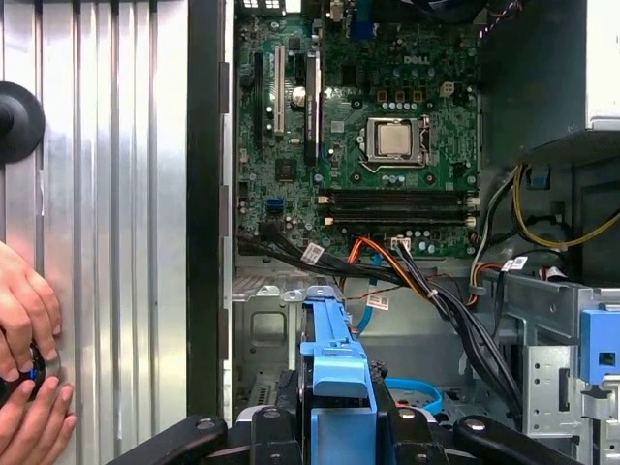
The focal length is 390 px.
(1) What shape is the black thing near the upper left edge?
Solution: It looks round, with part of it cut off by the edge of the photo.
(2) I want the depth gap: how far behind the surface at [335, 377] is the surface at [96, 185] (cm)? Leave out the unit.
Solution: 27.3
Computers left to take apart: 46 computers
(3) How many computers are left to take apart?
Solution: There are 46 computers left to take apart.
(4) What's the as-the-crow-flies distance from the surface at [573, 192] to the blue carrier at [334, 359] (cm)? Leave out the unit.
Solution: 38.9
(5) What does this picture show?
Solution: It shows the inside of an open desktop computer with a green motherboard and loose cables, next to a ridged metal surface where someone's hands are resting.
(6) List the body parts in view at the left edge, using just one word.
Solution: Hands
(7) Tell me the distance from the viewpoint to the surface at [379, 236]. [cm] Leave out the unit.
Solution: 38.0
